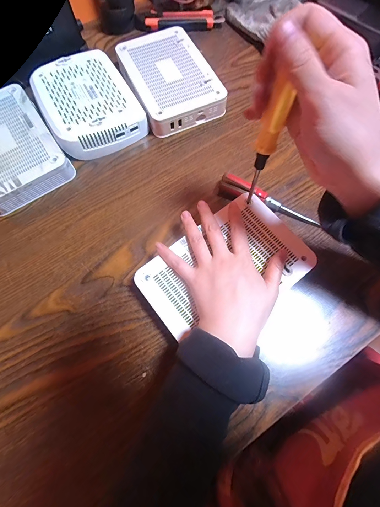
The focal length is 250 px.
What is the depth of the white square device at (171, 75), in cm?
39.1
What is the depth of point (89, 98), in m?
0.351
